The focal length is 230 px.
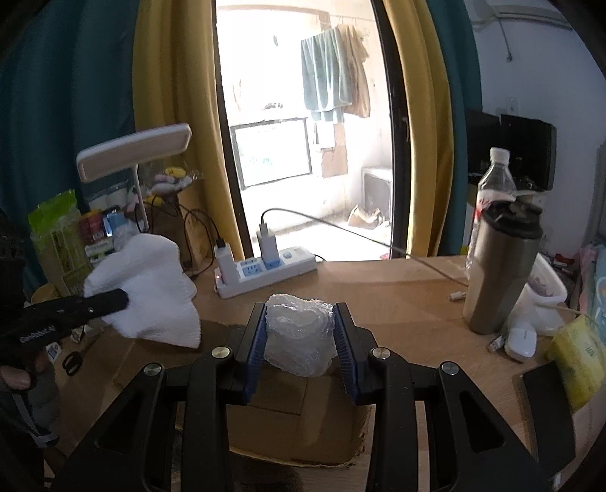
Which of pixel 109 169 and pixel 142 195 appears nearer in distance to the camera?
pixel 109 169

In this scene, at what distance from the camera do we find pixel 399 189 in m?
1.097

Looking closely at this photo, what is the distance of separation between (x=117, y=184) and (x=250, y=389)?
2.214ft

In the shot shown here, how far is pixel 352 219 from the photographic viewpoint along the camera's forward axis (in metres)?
2.039

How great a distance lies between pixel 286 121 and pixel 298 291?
1.741m

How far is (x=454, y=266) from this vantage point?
374 mm

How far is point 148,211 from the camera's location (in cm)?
40.0

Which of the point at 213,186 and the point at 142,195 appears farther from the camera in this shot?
the point at 213,186

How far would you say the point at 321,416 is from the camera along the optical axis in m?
0.190

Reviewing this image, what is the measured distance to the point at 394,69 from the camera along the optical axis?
0.788m

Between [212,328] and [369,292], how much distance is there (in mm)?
244

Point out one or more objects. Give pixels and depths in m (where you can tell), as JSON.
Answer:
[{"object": "water bottle", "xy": [494, 182]}, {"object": "crumpled clear plastic bag", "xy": [299, 333]}, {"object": "wooden desk", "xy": [398, 291], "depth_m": 0.348}, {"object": "cardboard box", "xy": [295, 413], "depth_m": 0.197}, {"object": "steel tumbler", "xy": [500, 273]}, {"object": "mouse", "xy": [523, 343]}]

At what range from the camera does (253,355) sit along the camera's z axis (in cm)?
8.0

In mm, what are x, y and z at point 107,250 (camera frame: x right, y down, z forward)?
(-377, 6, 344)

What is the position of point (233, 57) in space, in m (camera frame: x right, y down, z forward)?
(-0.509, -1.478, 1.315)

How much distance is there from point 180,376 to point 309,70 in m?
1.815

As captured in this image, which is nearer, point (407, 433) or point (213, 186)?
point (407, 433)

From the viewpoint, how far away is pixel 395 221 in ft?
3.890
